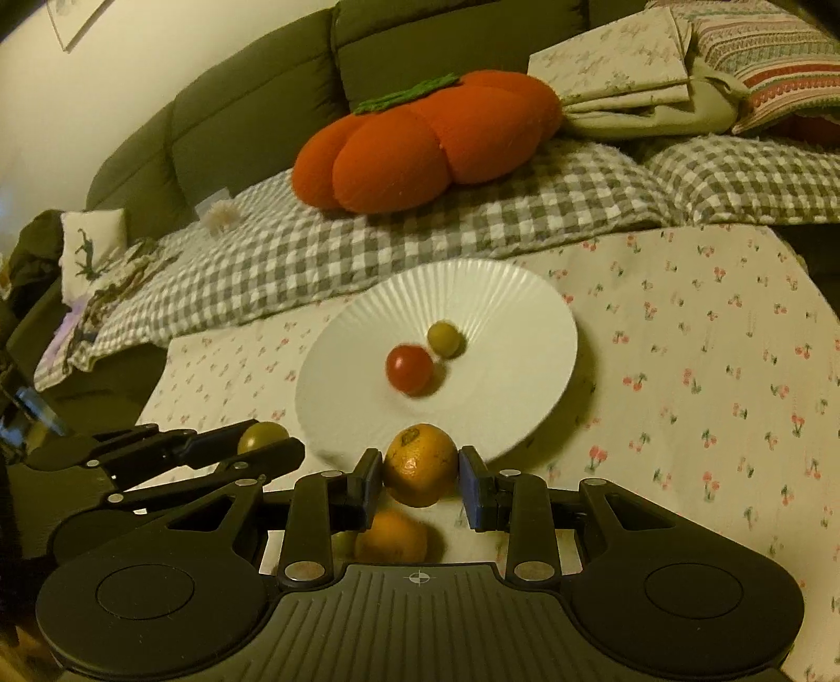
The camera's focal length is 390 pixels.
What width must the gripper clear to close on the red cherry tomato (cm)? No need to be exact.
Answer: 3 centimetres
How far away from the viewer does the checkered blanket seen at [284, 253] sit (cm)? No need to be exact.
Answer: 46 centimetres
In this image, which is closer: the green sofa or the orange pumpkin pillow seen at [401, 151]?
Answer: The orange pumpkin pillow
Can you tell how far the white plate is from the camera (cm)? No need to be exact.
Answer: 27 centimetres
